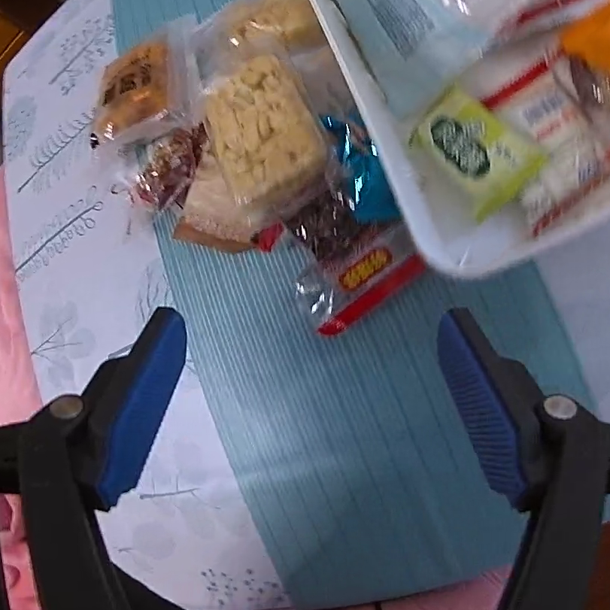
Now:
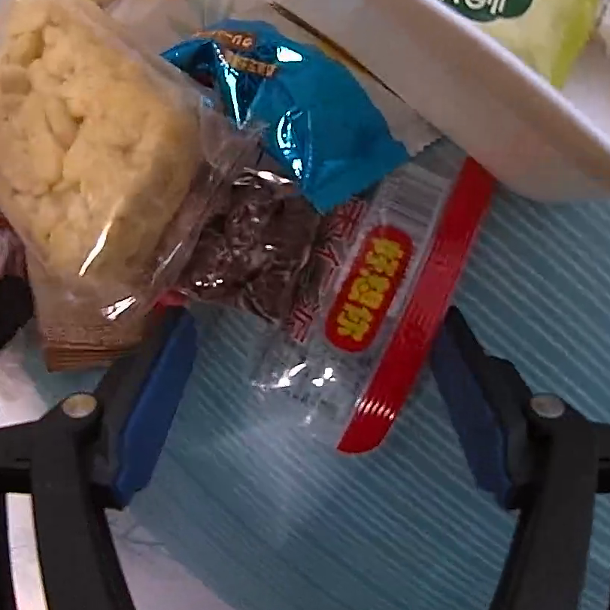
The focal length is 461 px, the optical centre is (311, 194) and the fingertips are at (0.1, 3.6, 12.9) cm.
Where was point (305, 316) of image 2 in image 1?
[333, 266]
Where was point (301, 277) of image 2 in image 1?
[340, 250]
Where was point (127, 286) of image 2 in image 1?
[262, 213]
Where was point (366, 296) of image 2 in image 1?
[362, 271]
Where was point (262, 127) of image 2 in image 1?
[352, 175]
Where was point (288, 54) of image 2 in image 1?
[375, 150]
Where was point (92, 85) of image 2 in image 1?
[286, 120]
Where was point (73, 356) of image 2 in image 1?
[196, 235]
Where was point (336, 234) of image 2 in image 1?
[363, 238]
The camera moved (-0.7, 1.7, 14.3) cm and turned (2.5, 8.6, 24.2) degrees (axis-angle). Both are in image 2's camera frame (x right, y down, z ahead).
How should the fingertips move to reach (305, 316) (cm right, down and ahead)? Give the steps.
Match in image 1: (333, 266)
Lens distortion: too large to triangulate
Depth ≈ 11.7 cm
Right of the camera = (x - centre x) · depth / focal length = (305 - 311) · 11.7 / 461 = -0.2 cm
Down from the camera = (y - centre y) · depth / focal length = (316 - 194) · 11.7 / 461 = 3.1 cm
From the fingertips = (right, down, depth) - fingertips = (-0.2, 3.1, 11.7) - (0.1, 3.6, 12.9) = (-0.3, -0.5, -1.2) cm
Would closing now pinch that exact spot? yes
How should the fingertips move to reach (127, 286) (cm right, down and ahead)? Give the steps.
Match in image 1: (262, 213)
Lens distortion: too large to triangulate
Depth ≈ 11.6 cm
Right of the camera ≈ -5.0 cm
Down from the camera ≈ 2.5 cm
From the fingertips = (right, down, depth) - fingertips = (-5.0, 2.5, 11.6) - (0.1, 3.6, 12.9) = (-5.1, -1.1, -1.3) cm
Would closing now pinch that exact spot? no
